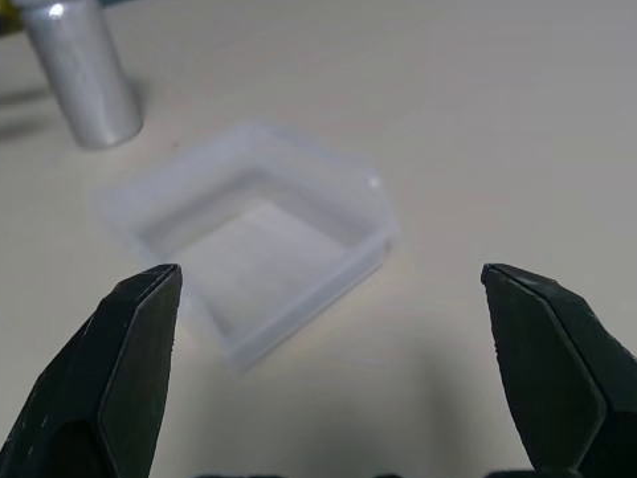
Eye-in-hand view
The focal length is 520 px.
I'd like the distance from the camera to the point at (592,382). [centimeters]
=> 8.2
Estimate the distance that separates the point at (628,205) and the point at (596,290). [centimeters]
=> 6.1
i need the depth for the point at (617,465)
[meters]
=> 0.079
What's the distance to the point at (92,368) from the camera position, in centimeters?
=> 8.1
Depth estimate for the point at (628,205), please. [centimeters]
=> 24.8
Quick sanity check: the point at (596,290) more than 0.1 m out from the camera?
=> Yes
